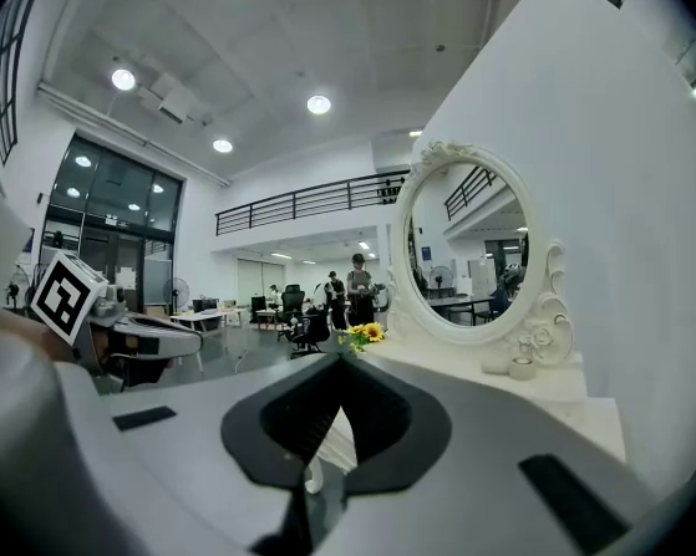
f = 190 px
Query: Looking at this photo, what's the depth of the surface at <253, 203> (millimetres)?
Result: 4849
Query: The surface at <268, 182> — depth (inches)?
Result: 192.2
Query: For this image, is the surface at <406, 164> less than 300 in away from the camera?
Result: Yes.
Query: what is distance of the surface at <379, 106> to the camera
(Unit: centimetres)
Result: 342.8
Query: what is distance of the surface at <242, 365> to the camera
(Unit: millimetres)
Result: 2442
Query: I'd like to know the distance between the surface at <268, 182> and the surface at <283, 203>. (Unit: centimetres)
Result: 107.6
